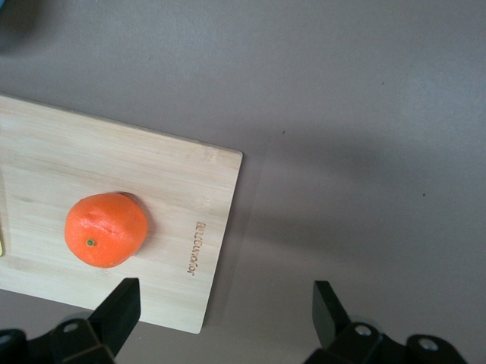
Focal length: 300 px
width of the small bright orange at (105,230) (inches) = 3.0
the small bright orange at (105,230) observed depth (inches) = 10.8
